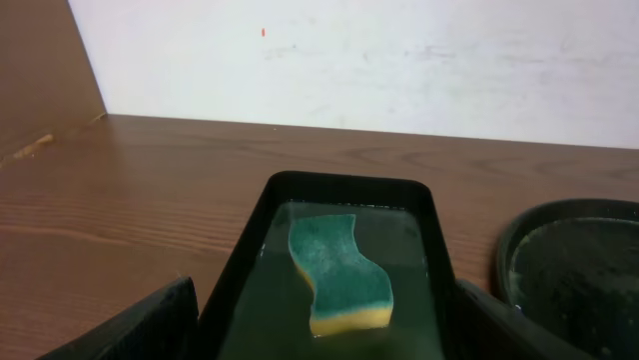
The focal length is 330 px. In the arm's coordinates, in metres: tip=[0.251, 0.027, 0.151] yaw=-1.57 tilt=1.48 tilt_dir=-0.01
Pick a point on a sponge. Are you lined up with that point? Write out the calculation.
Sponge: pixel (349, 281)
Where the gripper would land if lowered straight down: below the picture
Offset right in the picture ≈ 0.027 m
Offset up in the picture ≈ 0.120 m
Picture right, in the arm's axes = (cos(yaw), sin(yaw)) = (cos(-1.57), sin(-1.57)) = (0.001, -1.000)
Picture up, in the arm's axes = (-sin(yaw), cos(yaw)) = (1.000, 0.001)
Move = offset right × picture right + offset up × picture up = 0.027 × (0.001, -1.000) + 0.120 × (1.000, 0.001) = (0.120, -0.027) m
Goal = tip + move = (0.251, 0.027) + (0.120, -0.027) = (0.371, 0.000) m
Length of the move = √(0.120² + (-0.027)²) = 0.123 m
Lined up (within 0.02 m)? 0.123 ≥ 0.02, so no
